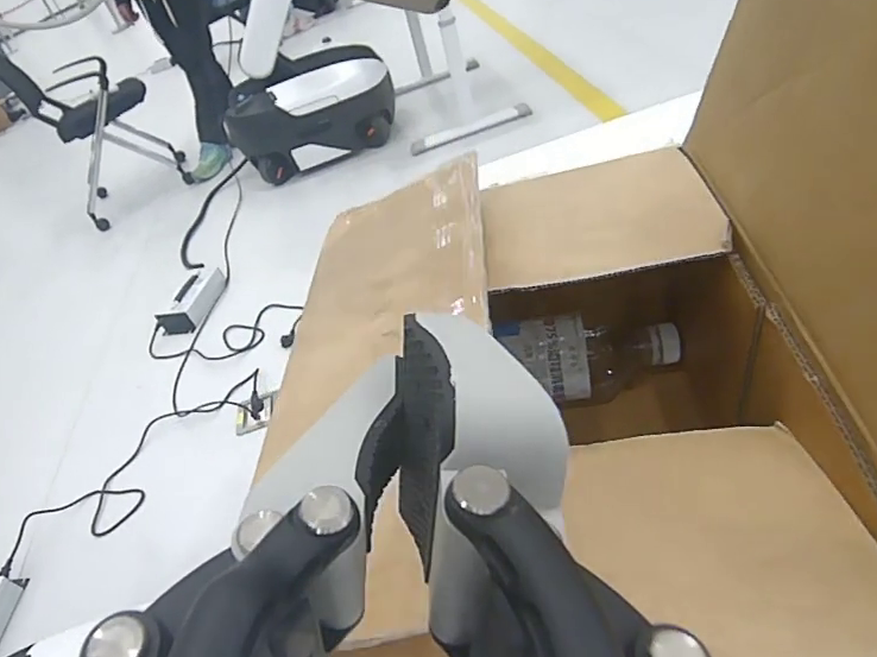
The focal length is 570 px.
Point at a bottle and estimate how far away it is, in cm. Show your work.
Location: (581, 366)
Edge pixels: (586, 326), (592, 402)
Apparent span = √((592 - 586)² + (402 - 326)²) = 76 px
True span ≈ 5.5 cm
Distance from the camera = focal length × true span / apparent span = 570 × 5.5 / 76 = 41.2 cm
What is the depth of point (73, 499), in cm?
139.8
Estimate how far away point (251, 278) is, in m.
1.878
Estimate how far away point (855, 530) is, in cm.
18.4
